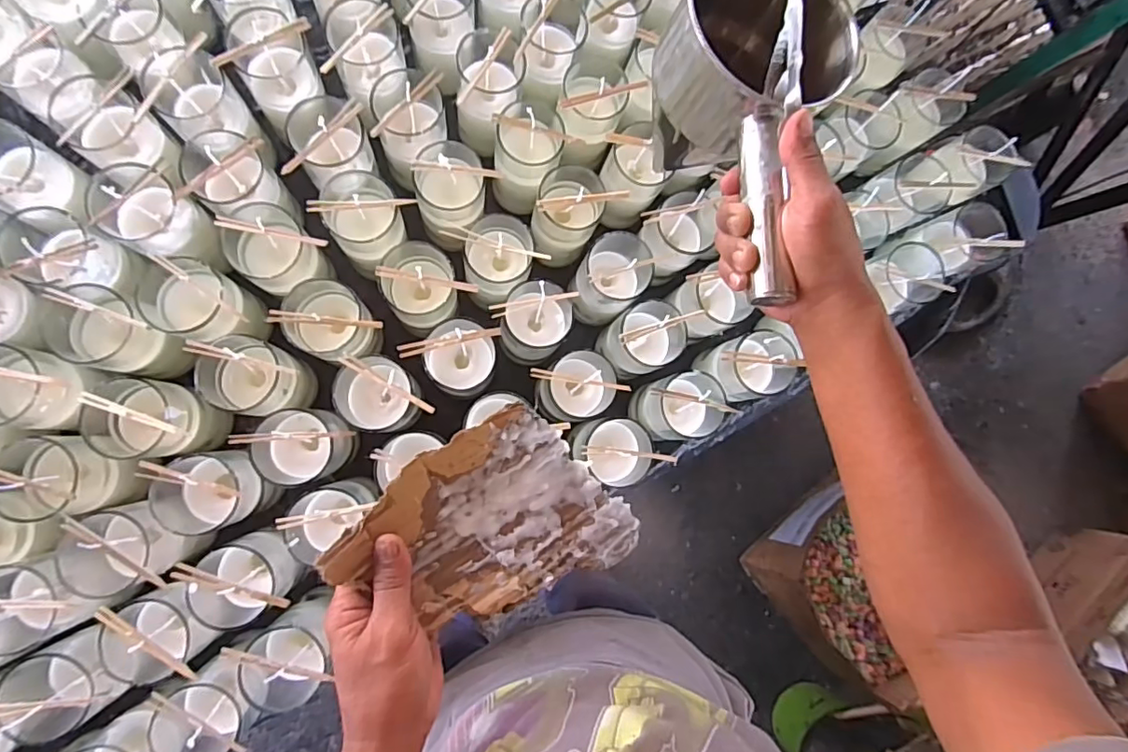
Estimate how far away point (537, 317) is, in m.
0.550
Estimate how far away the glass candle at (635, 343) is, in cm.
59.2
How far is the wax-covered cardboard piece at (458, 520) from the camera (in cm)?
37.5
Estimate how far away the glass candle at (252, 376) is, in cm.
52.2
